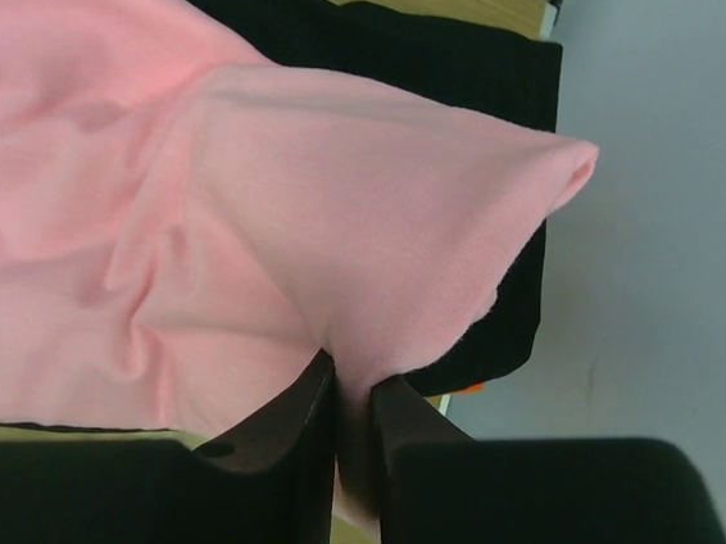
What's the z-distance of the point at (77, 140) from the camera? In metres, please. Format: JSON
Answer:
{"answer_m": 0.20}
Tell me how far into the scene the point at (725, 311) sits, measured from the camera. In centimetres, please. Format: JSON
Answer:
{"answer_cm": 24}
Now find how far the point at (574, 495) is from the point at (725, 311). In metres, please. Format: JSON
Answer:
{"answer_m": 0.27}
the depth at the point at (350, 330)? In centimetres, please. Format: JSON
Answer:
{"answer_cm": 13}
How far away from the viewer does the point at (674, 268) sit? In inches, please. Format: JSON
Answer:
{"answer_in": 11}
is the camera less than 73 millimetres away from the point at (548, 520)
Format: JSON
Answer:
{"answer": true}
